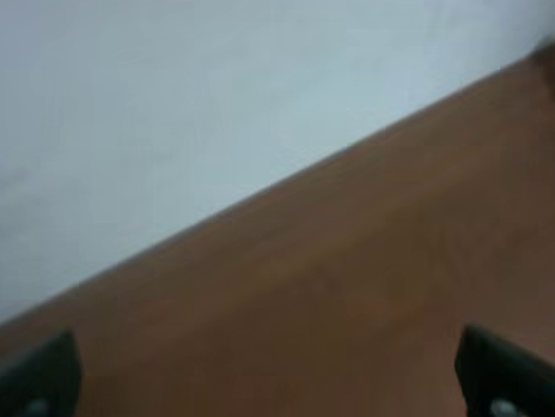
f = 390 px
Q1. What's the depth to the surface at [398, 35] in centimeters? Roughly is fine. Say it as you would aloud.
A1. Fifty centimetres

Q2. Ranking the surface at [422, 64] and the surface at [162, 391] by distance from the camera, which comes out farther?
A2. The surface at [422, 64]

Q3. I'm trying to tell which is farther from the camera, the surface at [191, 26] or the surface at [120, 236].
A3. The surface at [120, 236]

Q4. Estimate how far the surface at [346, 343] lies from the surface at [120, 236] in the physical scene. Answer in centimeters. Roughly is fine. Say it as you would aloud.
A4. Thirty-one centimetres

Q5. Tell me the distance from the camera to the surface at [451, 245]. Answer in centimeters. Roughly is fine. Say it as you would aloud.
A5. Forty-two centimetres

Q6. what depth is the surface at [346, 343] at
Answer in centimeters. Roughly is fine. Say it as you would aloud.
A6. Thirty-seven centimetres

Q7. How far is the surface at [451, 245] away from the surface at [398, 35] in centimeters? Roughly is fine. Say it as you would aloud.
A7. Twenty-eight centimetres

